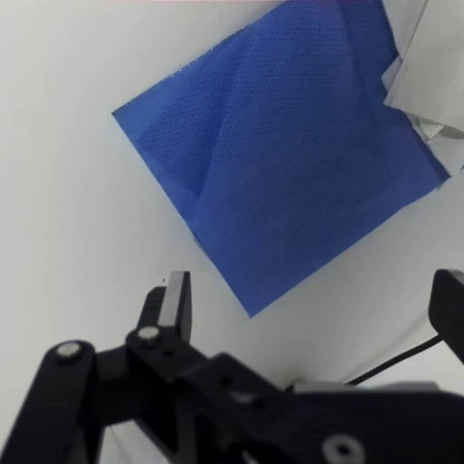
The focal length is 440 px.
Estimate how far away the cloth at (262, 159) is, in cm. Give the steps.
Physical span ~ 20.5 cm
Opposite edges: (180, 215), (380, 81)
Apparent span = sqrt((380 - 180)**2 + (215 - 81)**2) = 241 px
Depth = focal length * physical span / apparent span = 440 * 20.5 / 241 = 37.4 cm
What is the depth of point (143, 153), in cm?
33.1
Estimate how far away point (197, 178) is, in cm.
35.6
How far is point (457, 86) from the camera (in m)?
0.40
